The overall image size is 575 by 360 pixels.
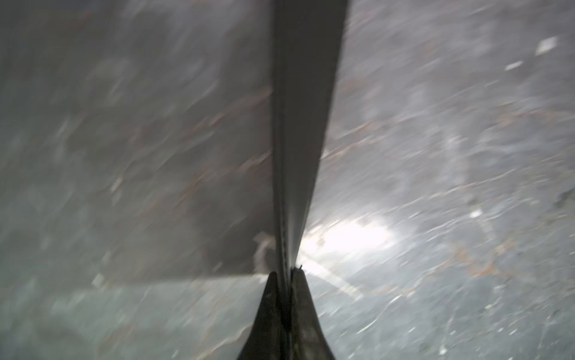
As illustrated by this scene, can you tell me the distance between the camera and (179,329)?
104mm

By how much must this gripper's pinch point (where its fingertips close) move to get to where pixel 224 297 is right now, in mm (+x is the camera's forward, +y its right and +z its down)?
(7, -32, 8)

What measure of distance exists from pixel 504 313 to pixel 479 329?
1.9 centimetres

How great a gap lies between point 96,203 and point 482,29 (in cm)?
17.8

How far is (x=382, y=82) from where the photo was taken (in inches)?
3.41

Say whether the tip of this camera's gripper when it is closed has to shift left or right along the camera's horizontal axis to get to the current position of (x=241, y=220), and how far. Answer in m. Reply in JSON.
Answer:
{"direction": "left", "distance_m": 0.021}

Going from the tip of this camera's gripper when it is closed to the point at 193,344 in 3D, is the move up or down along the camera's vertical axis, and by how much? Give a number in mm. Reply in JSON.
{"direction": "down", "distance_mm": 34}

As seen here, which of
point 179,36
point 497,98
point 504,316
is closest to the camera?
point 179,36

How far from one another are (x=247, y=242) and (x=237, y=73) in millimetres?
70

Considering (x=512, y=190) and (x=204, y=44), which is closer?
(x=204, y=44)

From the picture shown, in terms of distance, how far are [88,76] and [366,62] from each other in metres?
0.106

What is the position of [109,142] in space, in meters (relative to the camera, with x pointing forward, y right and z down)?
(0.079, -0.070, -0.012)

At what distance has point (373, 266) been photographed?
0.357 ft

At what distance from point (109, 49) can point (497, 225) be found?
0.653 feet

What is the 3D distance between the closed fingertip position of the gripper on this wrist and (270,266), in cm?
1.3

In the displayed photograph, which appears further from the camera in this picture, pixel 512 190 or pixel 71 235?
pixel 512 190

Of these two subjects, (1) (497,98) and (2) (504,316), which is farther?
(2) (504,316)

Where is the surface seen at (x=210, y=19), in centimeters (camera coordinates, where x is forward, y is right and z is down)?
(7.3, -2.8, -5.3)

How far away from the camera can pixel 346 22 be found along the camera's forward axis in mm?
79

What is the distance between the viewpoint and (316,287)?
0.353ft

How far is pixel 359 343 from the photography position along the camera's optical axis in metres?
0.122

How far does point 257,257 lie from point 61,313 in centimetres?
9.4

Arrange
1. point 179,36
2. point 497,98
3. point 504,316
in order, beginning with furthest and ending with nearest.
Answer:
1. point 504,316
2. point 497,98
3. point 179,36

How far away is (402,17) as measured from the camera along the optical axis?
0.267 ft

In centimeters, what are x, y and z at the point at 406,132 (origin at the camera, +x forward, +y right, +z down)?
(9.3, 5.5, -1.8)

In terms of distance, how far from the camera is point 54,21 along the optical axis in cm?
6.8

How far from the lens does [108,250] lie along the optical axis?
9.0 cm
